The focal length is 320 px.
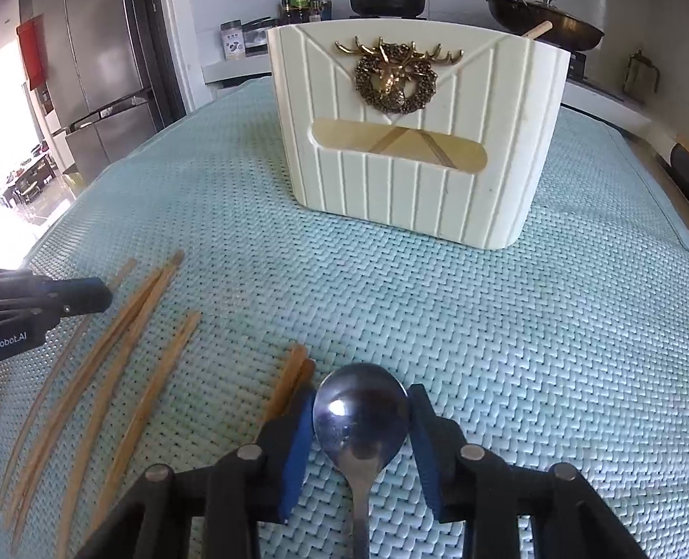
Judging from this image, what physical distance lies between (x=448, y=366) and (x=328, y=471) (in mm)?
69

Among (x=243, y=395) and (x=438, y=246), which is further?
(x=438, y=246)

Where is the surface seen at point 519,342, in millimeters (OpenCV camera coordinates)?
(84, 29, 134)

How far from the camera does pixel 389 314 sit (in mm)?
151

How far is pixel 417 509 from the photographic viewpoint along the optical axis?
0.299ft

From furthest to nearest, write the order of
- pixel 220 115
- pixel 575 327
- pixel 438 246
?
pixel 220 115
pixel 438 246
pixel 575 327

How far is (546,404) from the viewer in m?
0.112

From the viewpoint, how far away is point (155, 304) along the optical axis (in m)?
0.169

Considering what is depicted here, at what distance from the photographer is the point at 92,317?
169 mm

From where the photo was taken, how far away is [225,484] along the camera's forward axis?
0.062m

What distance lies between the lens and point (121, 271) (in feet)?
0.647

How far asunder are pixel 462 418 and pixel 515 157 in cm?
12.2

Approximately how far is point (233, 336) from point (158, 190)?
22.2 cm

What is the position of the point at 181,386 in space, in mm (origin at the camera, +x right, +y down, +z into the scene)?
(-79, 49, 131)

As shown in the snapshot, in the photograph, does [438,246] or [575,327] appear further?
[438,246]

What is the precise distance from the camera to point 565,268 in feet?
0.539

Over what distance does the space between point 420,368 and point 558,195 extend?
0.211 m

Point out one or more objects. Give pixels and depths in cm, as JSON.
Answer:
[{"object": "metal spoon", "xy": [362, 416], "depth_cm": 10.1}, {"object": "cream utensil holder", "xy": [416, 133], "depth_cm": 14.3}]
